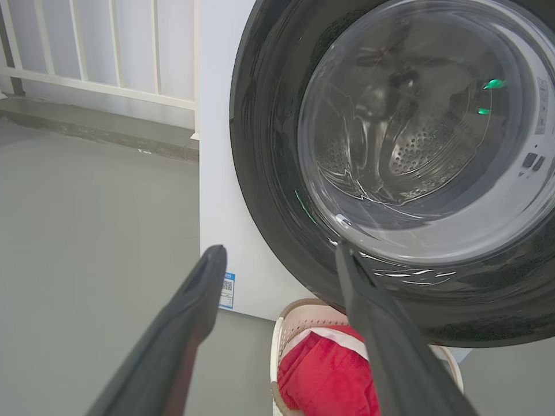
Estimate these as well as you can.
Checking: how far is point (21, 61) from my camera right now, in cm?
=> ~96.0 cm
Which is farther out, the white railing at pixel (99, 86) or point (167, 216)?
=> the white railing at pixel (99, 86)
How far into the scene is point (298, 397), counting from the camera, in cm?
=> ~40.0 cm
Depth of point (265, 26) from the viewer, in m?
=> ~0.296 m
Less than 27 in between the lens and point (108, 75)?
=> no
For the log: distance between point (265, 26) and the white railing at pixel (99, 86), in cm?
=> ~91.9 cm
